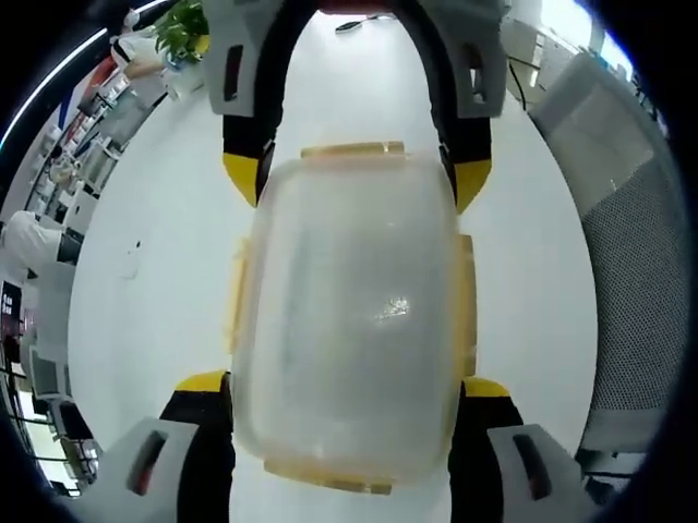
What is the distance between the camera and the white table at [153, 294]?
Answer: 22.2cm
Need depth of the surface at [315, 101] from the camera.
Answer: 26.2cm
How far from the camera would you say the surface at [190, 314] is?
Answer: 19.9cm
